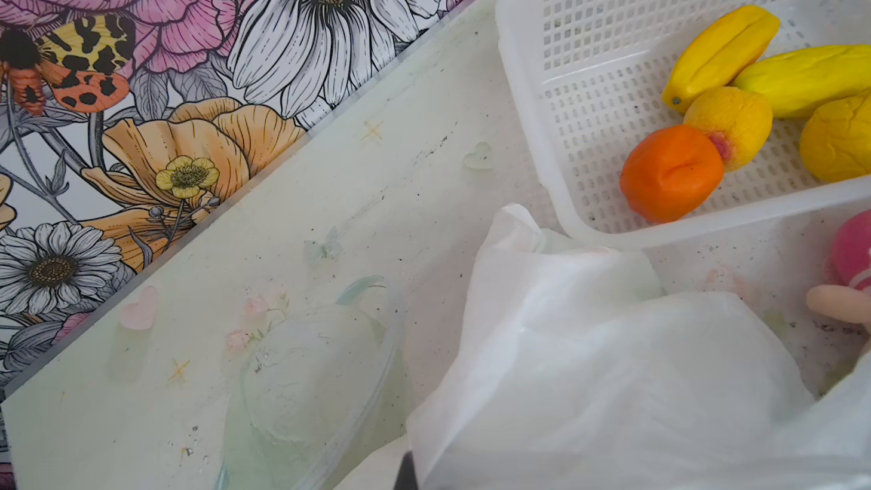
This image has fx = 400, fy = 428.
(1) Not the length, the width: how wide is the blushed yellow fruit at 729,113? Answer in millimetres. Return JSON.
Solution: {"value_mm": 63}
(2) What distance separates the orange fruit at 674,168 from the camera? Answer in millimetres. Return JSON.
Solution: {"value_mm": 324}
